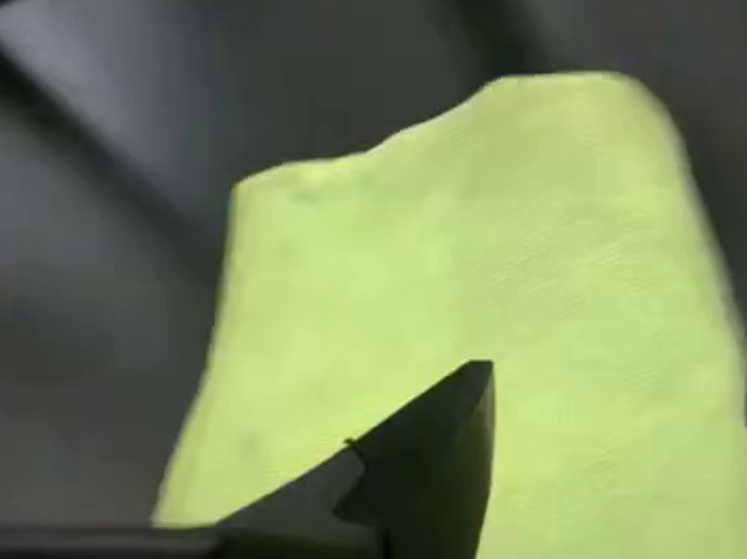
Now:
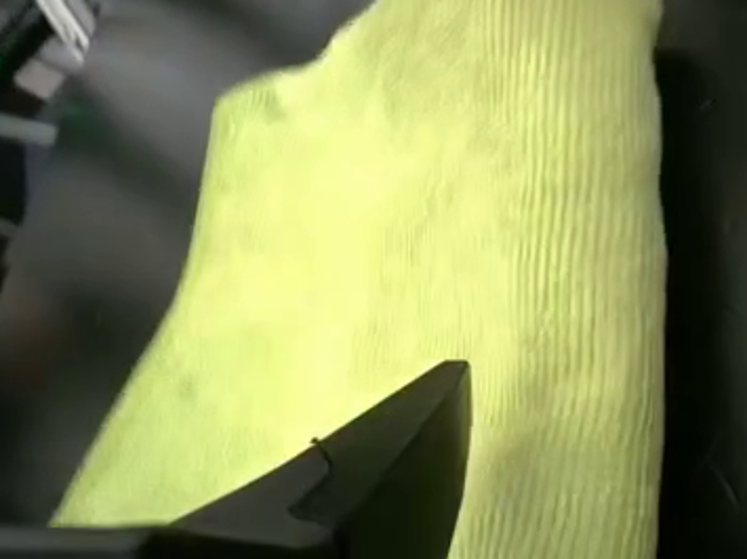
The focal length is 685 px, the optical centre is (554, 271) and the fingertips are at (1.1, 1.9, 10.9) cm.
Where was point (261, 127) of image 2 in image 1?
[299, 206]
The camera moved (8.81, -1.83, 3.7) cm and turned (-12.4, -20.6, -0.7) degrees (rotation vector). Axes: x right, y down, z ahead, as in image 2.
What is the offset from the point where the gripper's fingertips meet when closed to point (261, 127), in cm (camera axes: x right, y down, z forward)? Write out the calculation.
Same point in image 1: (299, 206)
Lens distortion: small
Corrected for the turn = (299, 206) rotated by (12.4, 20.6, 0.7) degrees = (554, 57)
Disparity in x = 554 - 261 = 293 px
Pixels from centre = 554 - 554 = 0 px
Depth = (focal length * move right - pixels from centre * move ahead) / disparity = (685 * 8.81 - 0 * 3.7) / 293 = (6034.85 - 0) / 293 = 6034.85 / 293 = 20.6 cm
Right of the camera = (x - centre x) * depth / focal length = (261 - 554) * 20.6 / 685 = -8.8 cm
Down from the camera = (y - centre y) * depth / focal length = (127 - 271) * 20.6 / 685 = -4.3 cm
Offset = (right, down, depth) - fingertips = (-8.8, -4.3, 20.6) - (1.1, 1.9, 10.9) = (-9.9, -6.2, 9.7) cm
If I closed now, would that point be between the fingertips? no
